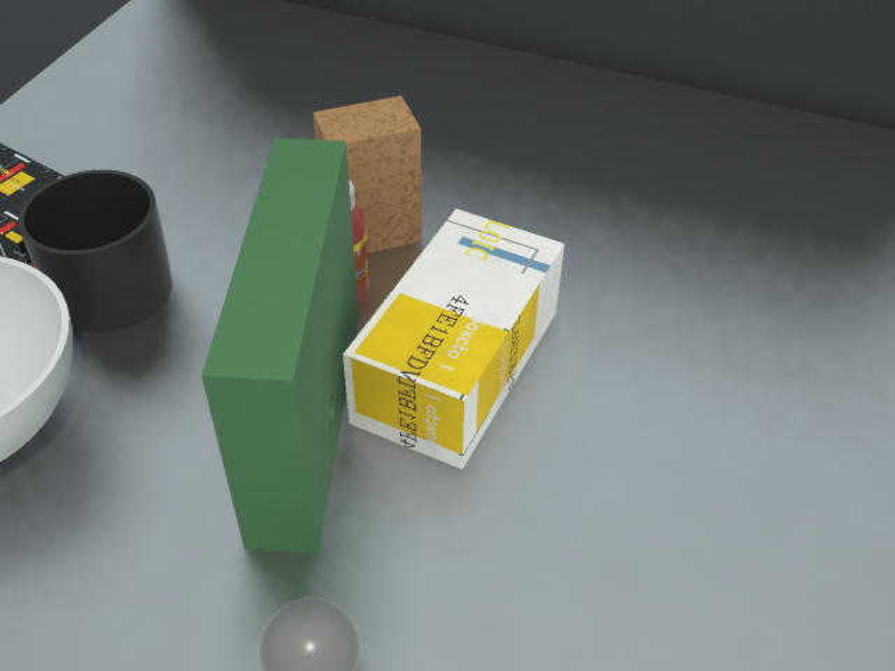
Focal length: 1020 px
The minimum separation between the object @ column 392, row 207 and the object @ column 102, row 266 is 122 mm.
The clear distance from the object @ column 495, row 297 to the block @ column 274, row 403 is 6 mm.
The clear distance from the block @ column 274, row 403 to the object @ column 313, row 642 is 48 mm.
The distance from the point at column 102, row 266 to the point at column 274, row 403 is 244 mm.
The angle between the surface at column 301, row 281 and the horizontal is 0 degrees.
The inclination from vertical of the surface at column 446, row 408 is 0 degrees.
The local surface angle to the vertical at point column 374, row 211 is 0 degrees.
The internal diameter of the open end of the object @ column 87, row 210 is 84 mm.
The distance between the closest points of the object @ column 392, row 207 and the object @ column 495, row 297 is 50 mm.
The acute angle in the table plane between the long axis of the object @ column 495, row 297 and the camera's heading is 26 degrees.
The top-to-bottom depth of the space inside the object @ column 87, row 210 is 70 mm.
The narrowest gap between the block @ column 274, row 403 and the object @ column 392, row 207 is 61 mm.
